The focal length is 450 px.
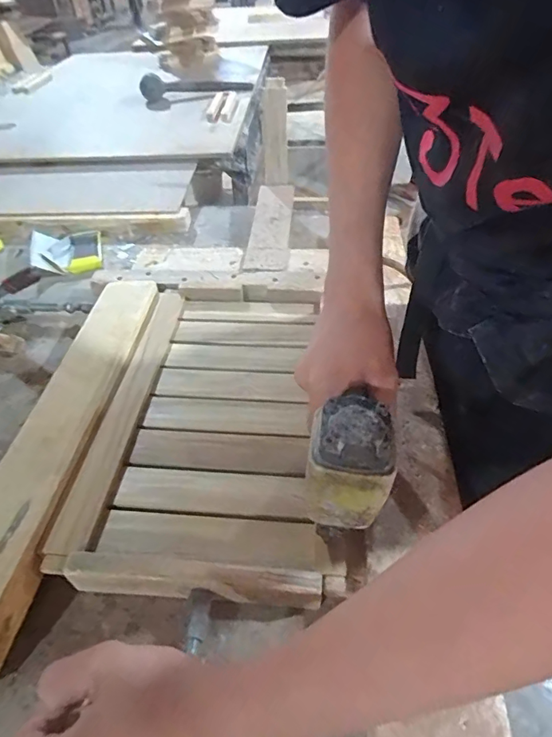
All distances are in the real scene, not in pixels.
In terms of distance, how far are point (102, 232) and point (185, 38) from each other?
1.19 metres

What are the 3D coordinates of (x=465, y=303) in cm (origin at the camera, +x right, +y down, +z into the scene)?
(16.6, -5.7, 39.9)

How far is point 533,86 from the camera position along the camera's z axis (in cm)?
17.8

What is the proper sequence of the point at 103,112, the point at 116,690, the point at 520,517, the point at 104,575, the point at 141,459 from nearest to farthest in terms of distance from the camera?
the point at 520,517
the point at 116,690
the point at 104,575
the point at 141,459
the point at 103,112

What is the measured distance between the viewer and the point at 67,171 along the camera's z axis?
3.546 ft

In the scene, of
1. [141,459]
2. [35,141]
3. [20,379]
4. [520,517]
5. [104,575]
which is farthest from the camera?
[35,141]

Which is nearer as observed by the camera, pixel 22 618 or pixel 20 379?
pixel 22 618

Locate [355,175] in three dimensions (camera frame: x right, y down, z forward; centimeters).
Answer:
(6.5, -15.8, 37.2)

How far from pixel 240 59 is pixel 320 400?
1927 millimetres

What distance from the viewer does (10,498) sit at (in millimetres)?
445

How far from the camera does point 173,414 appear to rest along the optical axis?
55.9cm

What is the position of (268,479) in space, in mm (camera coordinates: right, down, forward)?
(-8, 117, 478)

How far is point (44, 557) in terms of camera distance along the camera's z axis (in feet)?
1.36

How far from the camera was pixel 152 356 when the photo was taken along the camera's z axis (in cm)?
62.0

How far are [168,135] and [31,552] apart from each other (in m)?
1.12

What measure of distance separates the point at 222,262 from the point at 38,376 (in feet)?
1.12

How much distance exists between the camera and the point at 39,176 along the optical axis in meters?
1.09

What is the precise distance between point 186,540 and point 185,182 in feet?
2.66

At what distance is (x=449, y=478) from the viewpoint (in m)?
0.45

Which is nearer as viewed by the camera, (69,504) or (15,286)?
(69,504)

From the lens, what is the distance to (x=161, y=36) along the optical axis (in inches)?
69.78

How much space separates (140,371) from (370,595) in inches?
18.20

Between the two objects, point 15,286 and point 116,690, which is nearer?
point 116,690
